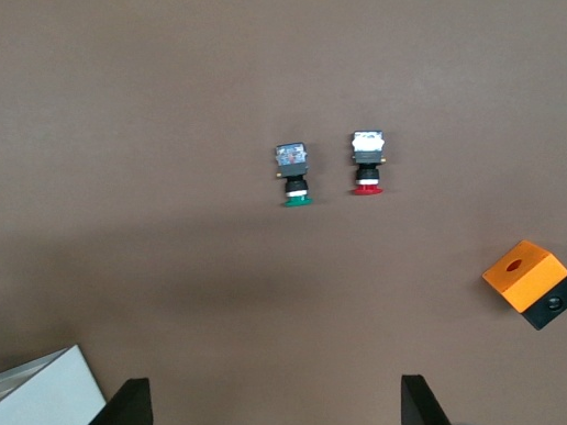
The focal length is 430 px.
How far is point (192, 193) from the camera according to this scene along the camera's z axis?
1.914 ft

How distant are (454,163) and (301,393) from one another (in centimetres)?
38.9

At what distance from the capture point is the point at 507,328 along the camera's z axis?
0.556 m

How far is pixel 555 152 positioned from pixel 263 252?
1.293 feet

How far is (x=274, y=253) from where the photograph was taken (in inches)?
22.90

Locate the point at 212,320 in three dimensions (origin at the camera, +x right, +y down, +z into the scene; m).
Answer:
(-0.101, 0.155, 0.611)

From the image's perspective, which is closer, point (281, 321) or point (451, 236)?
point (451, 236)

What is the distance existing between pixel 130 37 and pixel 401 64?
345 mm

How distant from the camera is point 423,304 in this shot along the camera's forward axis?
56.6 centimetres

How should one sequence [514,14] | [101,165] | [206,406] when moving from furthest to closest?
[206,406], [101,165], [514,14]

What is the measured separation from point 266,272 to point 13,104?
1.352 ft

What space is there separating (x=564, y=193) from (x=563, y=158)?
0.044m

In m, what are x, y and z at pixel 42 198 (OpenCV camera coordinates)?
(-0.339, -0.019, 0.614)

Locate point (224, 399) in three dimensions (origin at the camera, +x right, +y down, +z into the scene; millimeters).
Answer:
(-88, 281, 630)

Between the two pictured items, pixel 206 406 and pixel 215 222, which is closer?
pixel 215 222

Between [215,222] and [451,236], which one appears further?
[215,222]

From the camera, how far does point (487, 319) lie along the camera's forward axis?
55.7 cm

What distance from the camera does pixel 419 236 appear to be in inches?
21.71

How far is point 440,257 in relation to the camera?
55.2cm

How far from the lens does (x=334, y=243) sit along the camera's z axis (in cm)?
56.8

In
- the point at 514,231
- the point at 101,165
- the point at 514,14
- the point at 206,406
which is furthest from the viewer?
the point at 206,406

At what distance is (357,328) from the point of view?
584 millimetres

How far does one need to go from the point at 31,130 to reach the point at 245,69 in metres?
0.309
